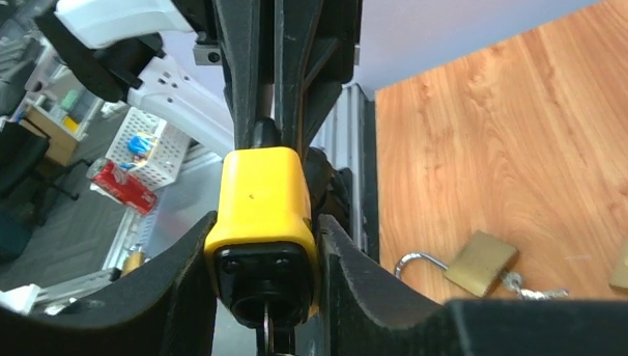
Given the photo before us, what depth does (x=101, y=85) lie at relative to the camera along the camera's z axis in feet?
1.558

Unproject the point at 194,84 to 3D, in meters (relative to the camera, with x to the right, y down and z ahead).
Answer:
(-0.141, -0.110, 0.513)

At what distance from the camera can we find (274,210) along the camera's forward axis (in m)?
0.115

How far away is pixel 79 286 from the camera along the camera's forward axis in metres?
0.869

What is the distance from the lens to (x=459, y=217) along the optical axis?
1.823 feet

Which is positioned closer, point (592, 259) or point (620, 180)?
point (592, 259)

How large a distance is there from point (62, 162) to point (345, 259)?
413.8cm

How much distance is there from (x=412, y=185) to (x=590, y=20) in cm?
34.3

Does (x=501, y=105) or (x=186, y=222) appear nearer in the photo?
(x=501, y=105)

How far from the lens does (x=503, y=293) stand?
47.2cm

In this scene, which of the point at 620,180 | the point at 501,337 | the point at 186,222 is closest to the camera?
the point at 501,337

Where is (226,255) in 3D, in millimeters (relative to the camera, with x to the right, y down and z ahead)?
(-22, 19, 109)

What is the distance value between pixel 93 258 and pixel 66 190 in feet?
3.938

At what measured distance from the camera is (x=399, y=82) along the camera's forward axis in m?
0.778

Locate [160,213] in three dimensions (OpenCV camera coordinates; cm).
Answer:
(-32.4, 7.4, 92.2)

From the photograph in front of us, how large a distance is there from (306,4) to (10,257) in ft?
12.658

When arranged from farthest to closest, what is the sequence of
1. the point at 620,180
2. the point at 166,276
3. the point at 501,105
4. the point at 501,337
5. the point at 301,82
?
the point at 501,105, the point at 620,180, the point at 301,82, the point at 166,276, the point at 501,337

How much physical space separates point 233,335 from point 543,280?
39.6 centimetres

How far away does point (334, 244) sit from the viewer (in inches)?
4.45

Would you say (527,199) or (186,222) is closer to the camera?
(527,199)

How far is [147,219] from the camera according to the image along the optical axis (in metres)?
0.931

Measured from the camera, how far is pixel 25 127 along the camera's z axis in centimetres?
348.0

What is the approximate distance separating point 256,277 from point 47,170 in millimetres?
4099
